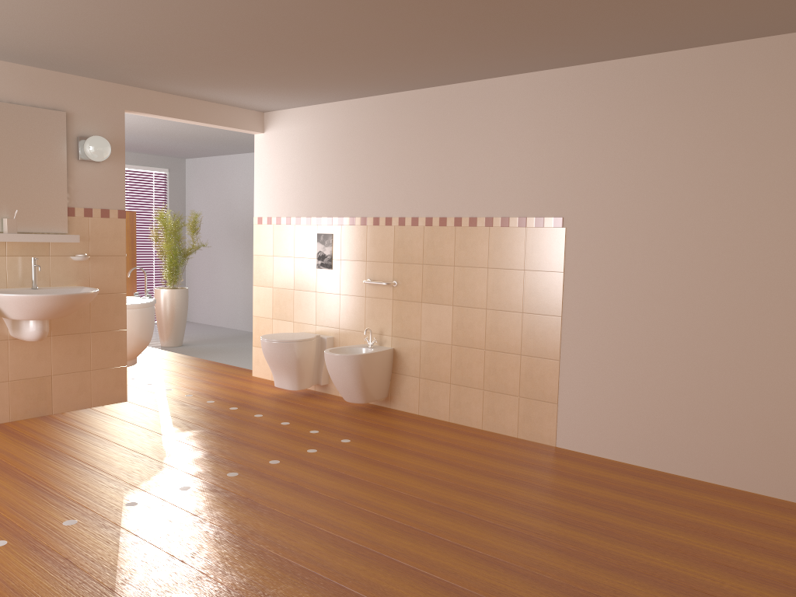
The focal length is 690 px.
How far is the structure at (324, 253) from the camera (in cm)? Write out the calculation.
Edges: (324, 233), (324, 268)
Physical span ≈ 27.7 cm
Span in the image = 268 - 233 = 35 px
Depth = focal length * physical span / span in the image = 690 * 27.7 / 35 = 546.1 cm
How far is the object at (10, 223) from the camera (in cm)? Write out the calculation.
Edges: (16, 209), (16, 233)
Physical span ≈ 14.8 cm
Span in the image = 233 - 209 = 24 px
Depth = focal length * physical span / span in the image = 690 * 14.8 / 24 = 425.5 cm
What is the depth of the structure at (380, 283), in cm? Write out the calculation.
Edges: (362, 281), (397, 284)
Physical span ≈ 25.1 cm
Span in the image = sqrt((397 - 362)^2 + (284 - 281)^2) = 35 px
Depth = focal length * physical span / span in the image = 690 * 25.1 / 35 = 494.8 cm
